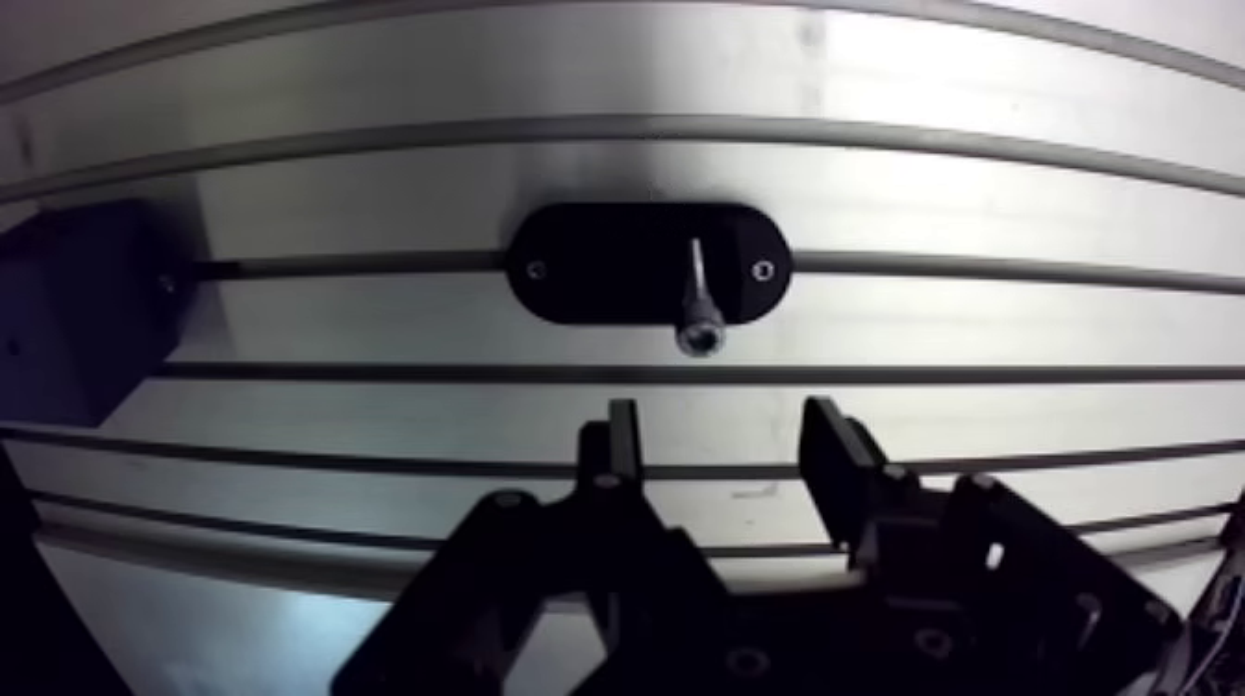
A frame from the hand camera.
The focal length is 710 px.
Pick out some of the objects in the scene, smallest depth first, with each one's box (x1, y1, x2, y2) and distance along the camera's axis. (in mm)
silver metal bolt: [676, 239, 726, 357]; 218 mm
dark blue block: [0, 202, 193, 426]; 231 mm
black oval plate: [504, 202, 793, 326]; 255 mm

